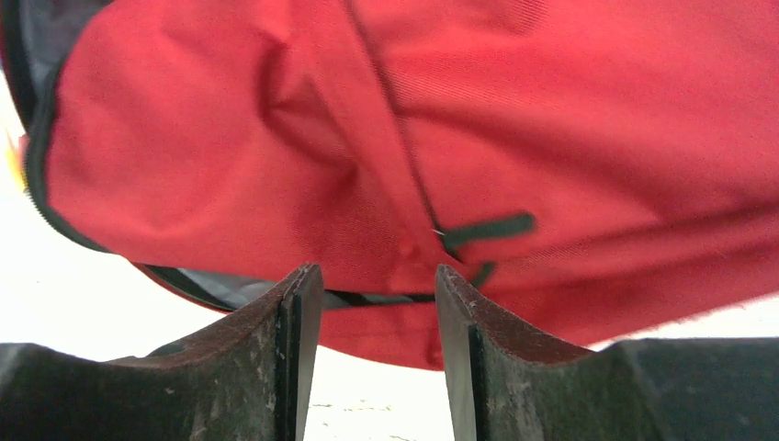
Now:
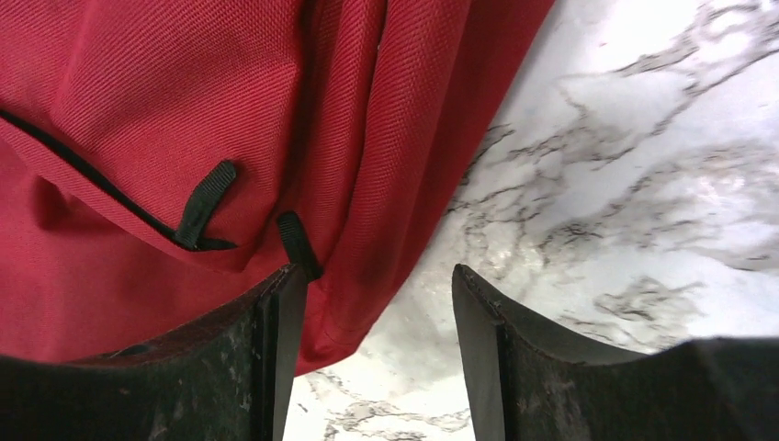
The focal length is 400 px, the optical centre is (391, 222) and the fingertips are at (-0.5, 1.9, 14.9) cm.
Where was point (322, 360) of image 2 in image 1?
[438, 365]
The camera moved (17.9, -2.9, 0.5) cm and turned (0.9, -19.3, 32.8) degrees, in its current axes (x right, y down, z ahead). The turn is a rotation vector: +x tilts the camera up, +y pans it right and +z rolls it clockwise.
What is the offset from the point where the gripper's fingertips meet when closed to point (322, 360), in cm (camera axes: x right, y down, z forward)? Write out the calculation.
Same point in image 1: (438, 365)
Lens distortion: small
Without the rotation = (438, 365) rotated by (-0.9, 19.3, -32.8) degrees = (666, 295)
Parallax in x = 666 - 322 = 344 px
Pixels from centre = 666 - 391 = 275 px
Depth = (focal length * move right - pixels from centre * move ahead) / parallax = (400 * 17.9 - 275 * 0.5) / 344 = (7160 - 137.5) / 344 = 7022.5 / 344 = 20.4 cm
Right of the camera = (x - centre x) * depth / focal length = (322 - 391) * 20.4 / 400 = -3.5 cm
Down from the camera = (y - centre y) * depth / focal length = (360 - 222) * 20.4 / 400 = 7.0 cm
Offset = (right, down, depth) - fingertips = (-3.5, 7.0, 20.4) - (-0.5, 1.9, 14.9) = (-3.0, 5.1, 5.5) cm
Between the fingers? no
